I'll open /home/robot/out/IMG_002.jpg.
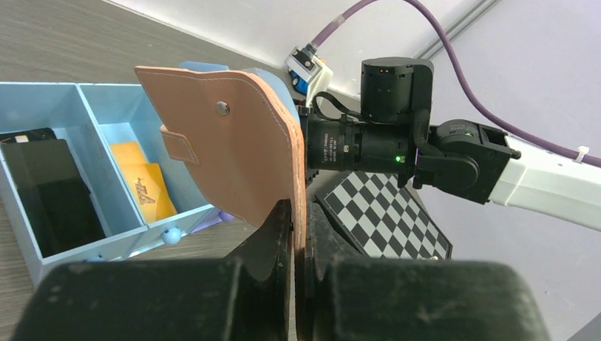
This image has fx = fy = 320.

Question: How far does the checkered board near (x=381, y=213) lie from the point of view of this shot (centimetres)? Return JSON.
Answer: {"answer_cm": 64.5}

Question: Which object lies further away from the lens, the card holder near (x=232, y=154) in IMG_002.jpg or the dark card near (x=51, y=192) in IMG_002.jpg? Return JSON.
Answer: {"answer": "dark card"}

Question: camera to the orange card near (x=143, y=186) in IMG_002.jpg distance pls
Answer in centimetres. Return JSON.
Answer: {"answer_cm": 35.3}

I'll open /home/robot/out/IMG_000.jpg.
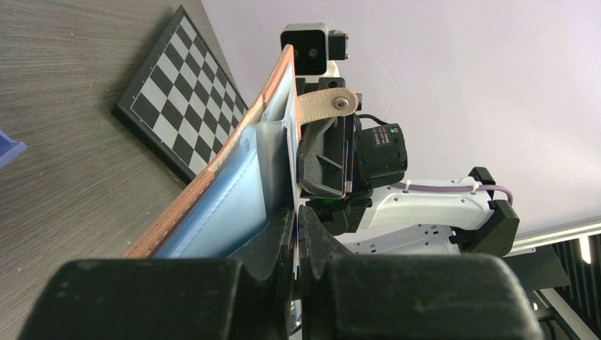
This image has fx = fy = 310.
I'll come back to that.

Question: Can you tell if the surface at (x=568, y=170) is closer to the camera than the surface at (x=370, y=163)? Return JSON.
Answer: {"answer": false}

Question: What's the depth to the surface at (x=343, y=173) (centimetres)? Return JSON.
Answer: {"answer_cm": 24.6}

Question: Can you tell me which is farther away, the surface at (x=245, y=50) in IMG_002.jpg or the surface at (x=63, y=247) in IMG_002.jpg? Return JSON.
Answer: {"answer": "surface at (x=245, y=50) in IMG_002.jpg"}

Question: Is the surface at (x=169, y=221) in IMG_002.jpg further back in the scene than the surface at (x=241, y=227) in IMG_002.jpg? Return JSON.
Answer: {"answer": false}

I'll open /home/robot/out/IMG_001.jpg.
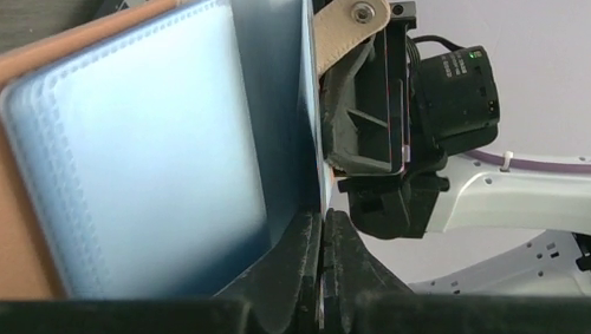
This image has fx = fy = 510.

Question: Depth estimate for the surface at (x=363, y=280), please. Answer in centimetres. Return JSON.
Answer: {"answer_cm": 8.9}

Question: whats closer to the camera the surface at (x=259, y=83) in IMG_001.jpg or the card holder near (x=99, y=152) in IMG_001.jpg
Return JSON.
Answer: {"answer": "card holder near (x=99, y=152) in IMG_001.jpg"}

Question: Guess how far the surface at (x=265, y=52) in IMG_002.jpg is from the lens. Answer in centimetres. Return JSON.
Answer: {"answer_cm": 72.8}

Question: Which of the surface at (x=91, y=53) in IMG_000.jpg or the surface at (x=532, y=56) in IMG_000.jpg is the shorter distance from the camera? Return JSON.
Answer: {"answer": "surface at (x=91, y=53) in IMG_000.jpg"}

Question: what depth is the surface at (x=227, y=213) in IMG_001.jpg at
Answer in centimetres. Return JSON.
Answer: {"answer_cm": 11.8}

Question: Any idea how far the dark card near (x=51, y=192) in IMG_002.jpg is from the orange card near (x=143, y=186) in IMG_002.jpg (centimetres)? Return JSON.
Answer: {"answer_cm": 8.3}

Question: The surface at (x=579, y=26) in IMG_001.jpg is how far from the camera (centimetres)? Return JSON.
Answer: {"answer_cm": 70.4}

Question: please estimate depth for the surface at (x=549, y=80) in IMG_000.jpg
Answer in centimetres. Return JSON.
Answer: {"answer_cm": 68.8}

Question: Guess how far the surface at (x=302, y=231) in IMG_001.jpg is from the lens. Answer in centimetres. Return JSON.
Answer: {"answer_cm": 11.9}

